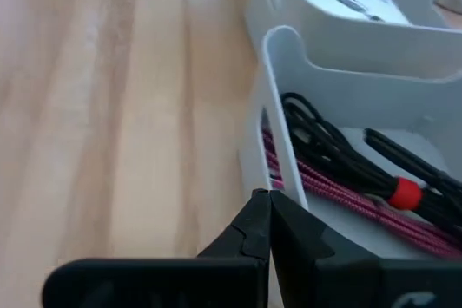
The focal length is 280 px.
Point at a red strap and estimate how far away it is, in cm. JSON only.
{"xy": [405, 199], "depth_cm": 17.5}
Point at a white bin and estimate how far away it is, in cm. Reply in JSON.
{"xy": [423, 50], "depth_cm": 19.5}
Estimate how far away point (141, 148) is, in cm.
17.9
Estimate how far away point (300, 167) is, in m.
0.18
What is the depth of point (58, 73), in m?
0.19
